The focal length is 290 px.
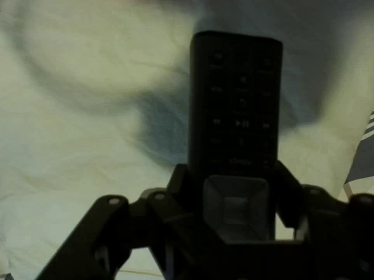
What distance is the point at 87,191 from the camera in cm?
29.5

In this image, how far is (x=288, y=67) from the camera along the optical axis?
0.741ft

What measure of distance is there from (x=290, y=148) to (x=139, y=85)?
146 millimetres

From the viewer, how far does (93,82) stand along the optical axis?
0.756 ft

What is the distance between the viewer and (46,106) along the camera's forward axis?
0.797 feet

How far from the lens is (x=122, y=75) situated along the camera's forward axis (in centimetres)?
22.7

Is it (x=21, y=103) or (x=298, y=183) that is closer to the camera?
(x=298, y=183)

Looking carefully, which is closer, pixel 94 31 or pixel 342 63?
pixel 94 31

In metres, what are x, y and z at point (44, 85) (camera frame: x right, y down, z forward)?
(-0.119, -0.045, 0.233)

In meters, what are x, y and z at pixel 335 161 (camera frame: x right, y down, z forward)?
(0.145, 0.021, 0.285)

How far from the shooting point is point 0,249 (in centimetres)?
47.1

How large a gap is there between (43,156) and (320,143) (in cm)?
26.2

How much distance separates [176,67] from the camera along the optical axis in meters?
0.22

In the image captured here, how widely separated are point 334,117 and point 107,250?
0.767 feet

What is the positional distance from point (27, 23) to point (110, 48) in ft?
0.20

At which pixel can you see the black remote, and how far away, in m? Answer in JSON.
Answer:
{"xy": [236, 98], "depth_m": 0.142}

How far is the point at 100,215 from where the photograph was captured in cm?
10.8

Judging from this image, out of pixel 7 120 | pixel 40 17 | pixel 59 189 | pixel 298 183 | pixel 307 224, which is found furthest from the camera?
pixel 59 189
